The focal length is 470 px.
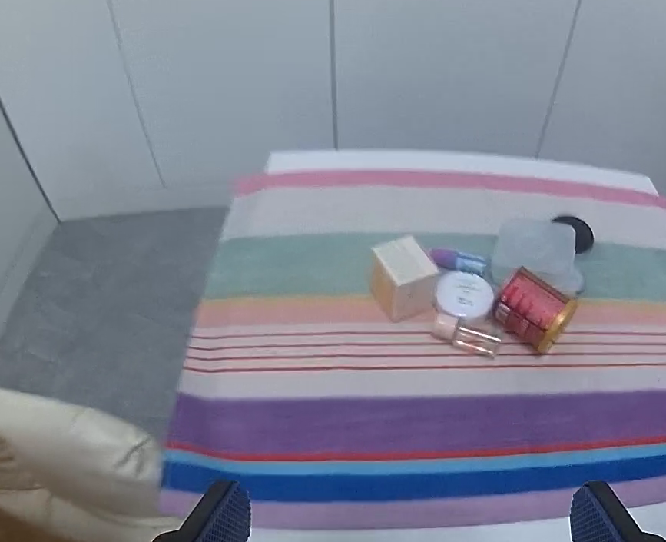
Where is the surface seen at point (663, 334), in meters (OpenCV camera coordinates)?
(0.342, 0.053, 0.403)

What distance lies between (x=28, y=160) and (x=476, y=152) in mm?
1215

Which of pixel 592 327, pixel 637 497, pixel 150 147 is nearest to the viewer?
pixel 637 497

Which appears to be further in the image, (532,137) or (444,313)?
(532,137)

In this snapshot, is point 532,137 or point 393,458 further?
point 532,137

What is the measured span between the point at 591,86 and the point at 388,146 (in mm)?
478

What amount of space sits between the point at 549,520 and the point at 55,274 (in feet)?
4.27

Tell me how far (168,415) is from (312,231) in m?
0.57

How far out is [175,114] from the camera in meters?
1.04

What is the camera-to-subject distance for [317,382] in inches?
15.60

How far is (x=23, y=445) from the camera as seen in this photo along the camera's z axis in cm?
31.4

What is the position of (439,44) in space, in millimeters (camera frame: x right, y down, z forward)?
(191, -465, 860)

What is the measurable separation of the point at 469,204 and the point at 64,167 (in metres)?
1.15

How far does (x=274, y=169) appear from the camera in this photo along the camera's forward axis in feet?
1.97

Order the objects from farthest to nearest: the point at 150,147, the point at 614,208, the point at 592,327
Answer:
1. the point at 150,147
2. the point at 614,208
3. the point at 592,327

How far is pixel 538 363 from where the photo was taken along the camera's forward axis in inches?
15.45

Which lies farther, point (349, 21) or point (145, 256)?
point (145, 256)

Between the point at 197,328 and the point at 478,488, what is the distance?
294mm

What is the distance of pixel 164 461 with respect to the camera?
1.101 feet

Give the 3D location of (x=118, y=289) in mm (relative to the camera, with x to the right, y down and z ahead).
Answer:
(-538, 25, 1100)

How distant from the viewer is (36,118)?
103.6cm

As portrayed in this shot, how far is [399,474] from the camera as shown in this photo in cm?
33.7

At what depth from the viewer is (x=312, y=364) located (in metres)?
0.41
